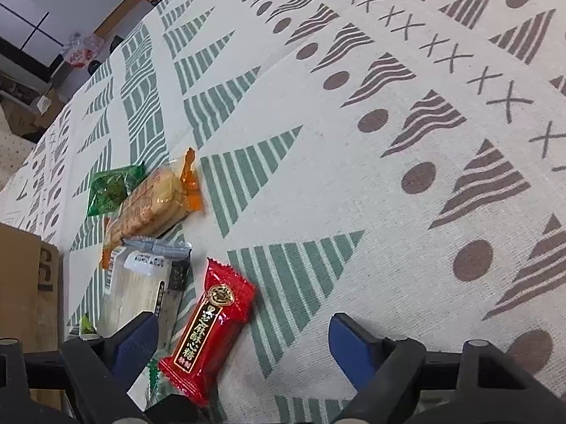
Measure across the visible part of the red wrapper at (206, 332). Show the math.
True size ≈ 2.5 cm
Endpoints: (187, 323), (232, 345)
Size in pixels = √((232 − 187)² + (345 − 323)²) = 50 px
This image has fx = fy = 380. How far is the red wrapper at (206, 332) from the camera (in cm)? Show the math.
Depth = focal length × true size / size in pixels = 380 × 2.5 / 50 = 19.0 cm
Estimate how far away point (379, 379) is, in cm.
7.3
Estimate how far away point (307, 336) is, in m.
0.158
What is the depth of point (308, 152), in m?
0.202
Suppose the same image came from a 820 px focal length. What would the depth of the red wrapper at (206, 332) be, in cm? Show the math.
Depth = focal length × true size / size in pixels = 820 × 2.5 / 50 = 41.0 cm
